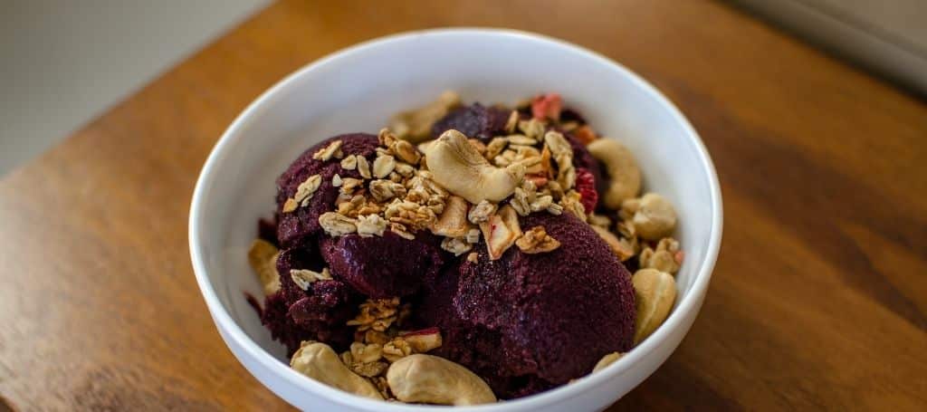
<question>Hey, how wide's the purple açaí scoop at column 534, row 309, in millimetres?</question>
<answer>Around 50 mm across.</answer>
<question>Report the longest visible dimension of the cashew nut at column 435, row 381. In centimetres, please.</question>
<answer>Best guess, 2.6 cm.</answer>
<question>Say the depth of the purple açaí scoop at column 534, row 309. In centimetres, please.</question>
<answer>The camera is 27.7 cm from the purple açaí scoop at column 534, row 309.</answer>
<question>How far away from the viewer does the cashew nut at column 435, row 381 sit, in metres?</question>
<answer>About 0.278 m from the camera.</answer>
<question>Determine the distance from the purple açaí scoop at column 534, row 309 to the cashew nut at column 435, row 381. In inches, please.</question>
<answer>Close to 1.1 in.</answer>
